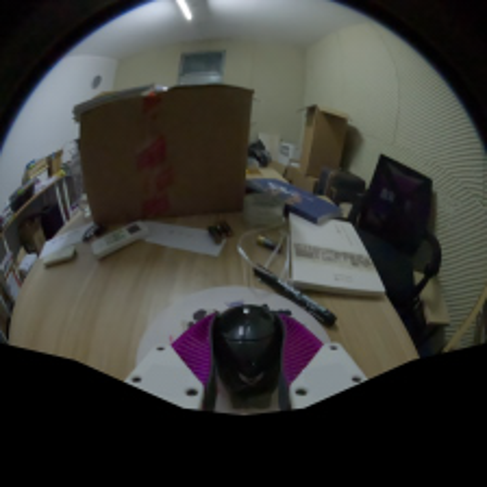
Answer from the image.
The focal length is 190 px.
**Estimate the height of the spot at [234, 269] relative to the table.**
around 0.0 cm

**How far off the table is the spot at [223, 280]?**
around 0.0 cm

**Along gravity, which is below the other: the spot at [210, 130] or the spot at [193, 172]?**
the spot at [193, 172]

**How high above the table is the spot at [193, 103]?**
around 26.7 cm

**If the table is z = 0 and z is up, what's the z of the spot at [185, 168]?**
around 12.0 cm

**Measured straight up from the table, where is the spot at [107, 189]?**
around 9.7 cm

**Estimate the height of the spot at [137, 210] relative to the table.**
around 3.0 cm

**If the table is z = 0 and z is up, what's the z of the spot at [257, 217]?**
around 2.1 cm

